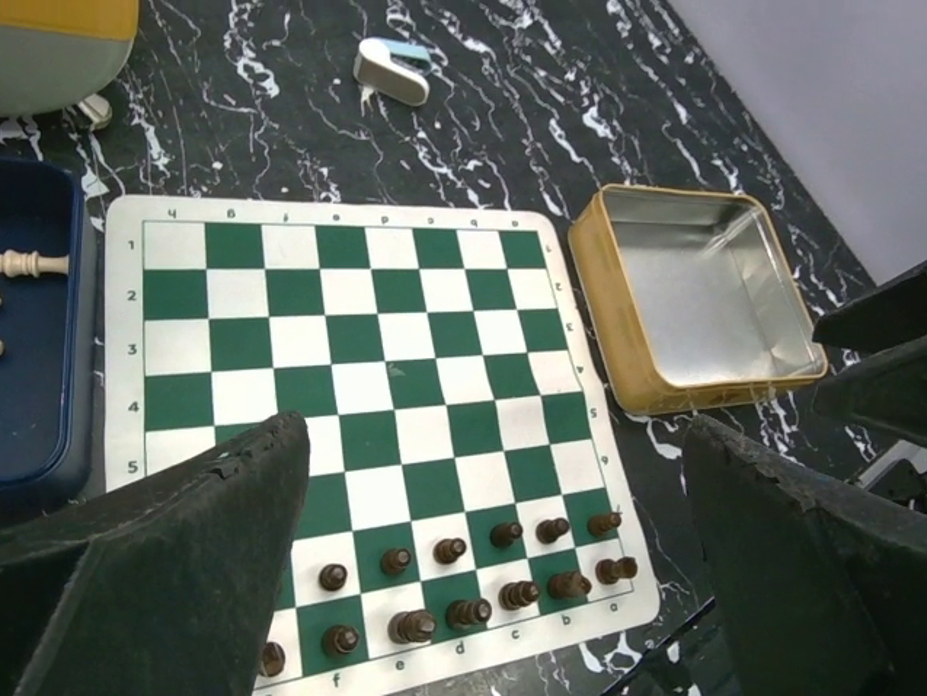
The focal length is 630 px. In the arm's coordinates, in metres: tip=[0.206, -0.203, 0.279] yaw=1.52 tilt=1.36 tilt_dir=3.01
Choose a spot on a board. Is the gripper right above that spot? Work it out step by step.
Board: at (380, 318)
Spot straight below the gripper: (327, 568)
Gap right in the image: about 0.016 m
Gap up in the image: about 0.172 m
Image right, in the arm's axes = (cos(yaw), sin(yaw)) = (cos(1.52), sin(1.52)) = (0.051, 0.999)
Image up, in the arm's axes = (-sin(yaw), cos(yaw)) = (-0.999, 0.051)
Move = gap right * image right + gap up * image up = 0.016 * (0.051, 0.999) + 0.172 * (-0.999, 0.051) = (-0.171, 0.025) m
Goal = tip + move = (0.206, -0.203) + (-0.171, 0.025) = (0.035, -0.178) m
Distance to move = sqrt((-0.171)^2 + 0.025^2) = 0.173 m
Lined up (within 0.02 m)? 0.173 >= 0.02, so no
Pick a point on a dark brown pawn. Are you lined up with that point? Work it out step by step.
Dark brown pawn: at (552, 529)
Spot straight below the gripper: (327, 568)
Gap right in the image: about 0.141 m
Gap up in the image: about 0.033 m
Image right, in the arm's axes = (cos(yaw), sin(yaw)) = (cos(1.52), sin(1.52)) = (0.051, 0.999)
Image up, in the arm's axes = (-sin(yaw), cos(yaw)) = (-0.999, 0.051)
Move = gap right * image right + gap up * image up = 0.141 * (0.051, 0.999) + 0.033 * (-0.999, 0.051) = (-0.026, 0.143) m
Goal = tip + move = (0.206, -0.203) + (-0.026, 0.143) = (0.180, -0.060) m
Distance to move = sqrt((-0.026)^2 + 0.143^2) = 0.145 m
Lined up (within 0.02 m)? 0.145 >= 0.02, so no
